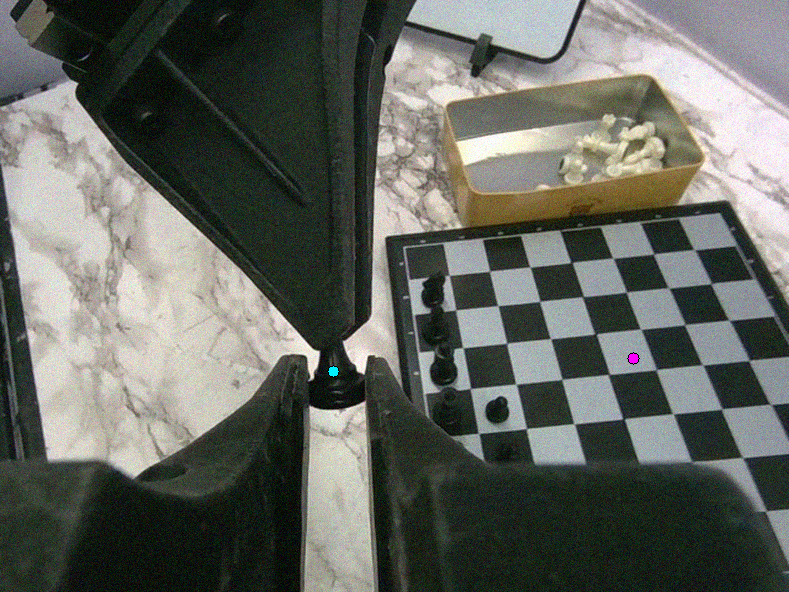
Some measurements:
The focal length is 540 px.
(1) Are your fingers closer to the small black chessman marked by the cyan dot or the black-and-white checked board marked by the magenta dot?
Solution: the small black chessman
